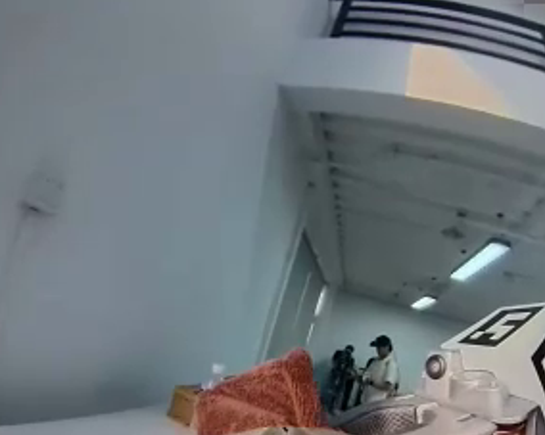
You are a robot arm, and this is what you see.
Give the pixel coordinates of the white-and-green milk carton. Not found
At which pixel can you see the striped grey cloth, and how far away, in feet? Can't see any striped grey cloth
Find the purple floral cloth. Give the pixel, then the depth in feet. Purple floral cloth not found
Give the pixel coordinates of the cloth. [254, 397]
